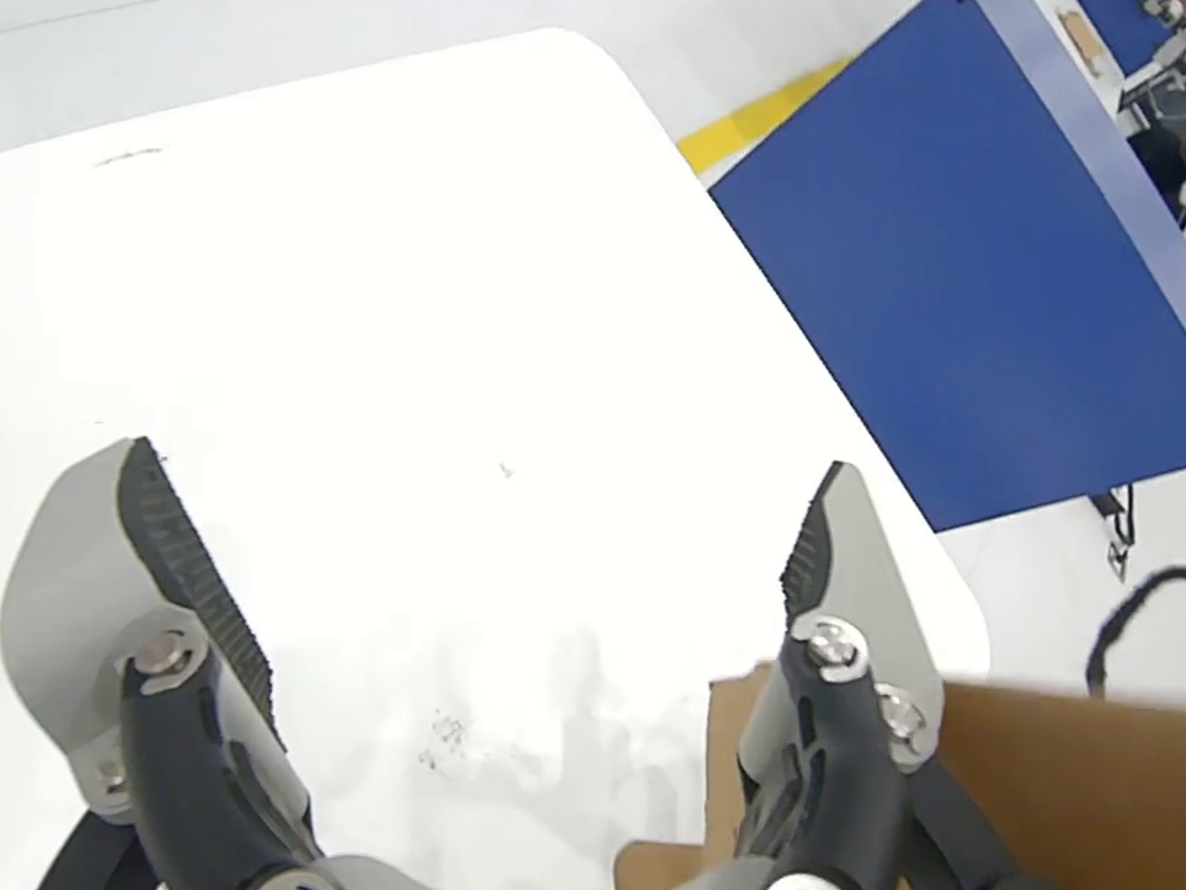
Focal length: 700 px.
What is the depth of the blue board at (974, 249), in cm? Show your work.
Actual span ≈ 60.0 cm
Opposite edges: (852, 65), (1128, 480)
Span in the image = sqrt((1128 - 852)^2 + (480 - 65)^2) = 498 px
Depth = focal length * actual span / span in the image = 700 * 60.0 / 498 = 84.3 cm
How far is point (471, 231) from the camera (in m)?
0.397
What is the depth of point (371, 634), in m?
0.300
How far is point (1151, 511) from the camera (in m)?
2.842
